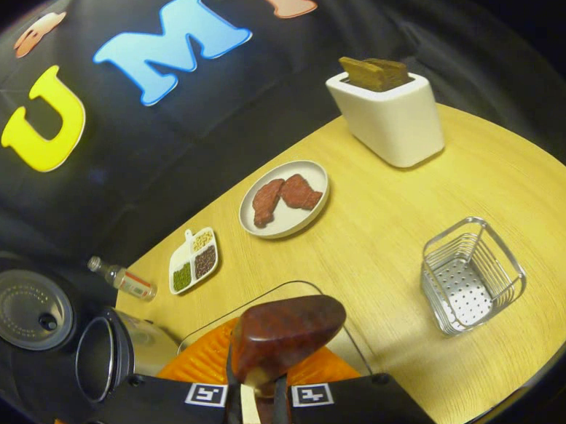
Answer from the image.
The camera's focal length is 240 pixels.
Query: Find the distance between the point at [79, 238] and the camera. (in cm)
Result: Around 59 cm
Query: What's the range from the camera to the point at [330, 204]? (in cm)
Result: Around 42 cm
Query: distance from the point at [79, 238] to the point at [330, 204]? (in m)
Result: Around 0.84 m
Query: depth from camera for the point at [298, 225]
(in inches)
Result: Around 16 in
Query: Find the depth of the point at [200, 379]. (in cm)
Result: Around 7 cm
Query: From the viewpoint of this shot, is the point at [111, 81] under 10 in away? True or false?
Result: False
